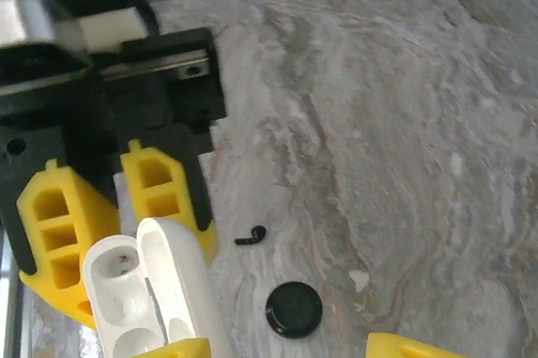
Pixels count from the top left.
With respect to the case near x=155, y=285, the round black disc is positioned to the right in the frame.
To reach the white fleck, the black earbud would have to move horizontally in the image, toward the right.
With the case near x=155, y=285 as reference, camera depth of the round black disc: farther.
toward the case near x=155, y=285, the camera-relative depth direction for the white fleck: closer
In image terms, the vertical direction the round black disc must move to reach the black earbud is up.
